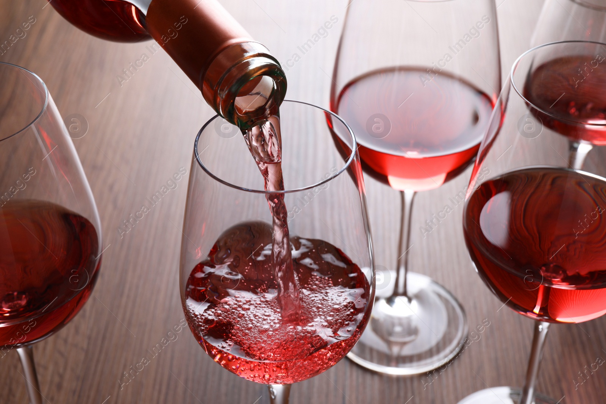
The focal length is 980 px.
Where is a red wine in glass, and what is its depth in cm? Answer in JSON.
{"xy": [256, 309], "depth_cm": 41.0}
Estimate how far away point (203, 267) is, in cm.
40.9
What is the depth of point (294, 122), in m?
0.410
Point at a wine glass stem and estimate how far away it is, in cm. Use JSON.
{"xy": [403, 243], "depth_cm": 52.4}
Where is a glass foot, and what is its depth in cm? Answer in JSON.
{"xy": [413, 330], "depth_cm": 53.2}
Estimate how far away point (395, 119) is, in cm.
48.9
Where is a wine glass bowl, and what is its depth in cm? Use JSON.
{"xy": [248, 246], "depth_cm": 41.3}
